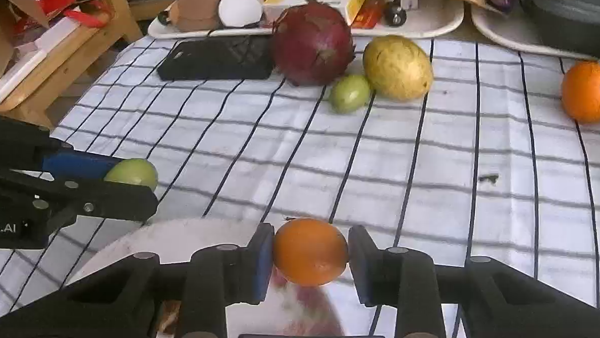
**Question:** Which of the yellow fruit @ (x=398, y=71) or the orange @ (x=309, y=247) could a straight wire from the camera reach using the shorter length?
**Answer:** The orange.

**Question:** Would the orange @ (x=309, y=247) need a longer hook than the yellow fruit @ (x=398, y=71) to pull it in to the camera?
**Answer:** No.

**Question:** Sliding the camera sideways to centre the yellow fruit @ (x=398, y=71), which way should it move, left or right?
**Answer:** Right.

